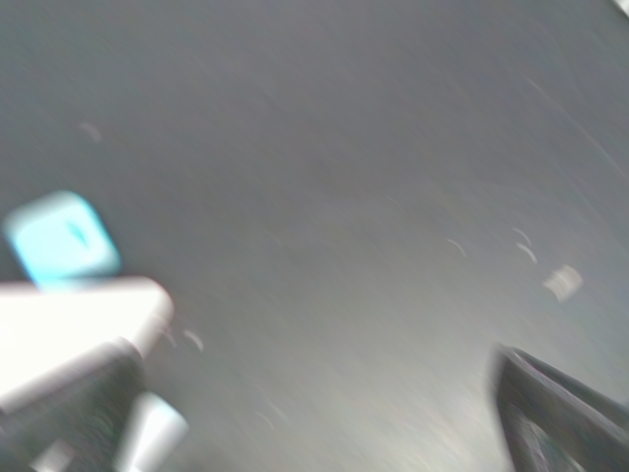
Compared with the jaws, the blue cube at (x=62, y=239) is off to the left.
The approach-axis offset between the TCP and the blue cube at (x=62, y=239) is 18.9 cm.
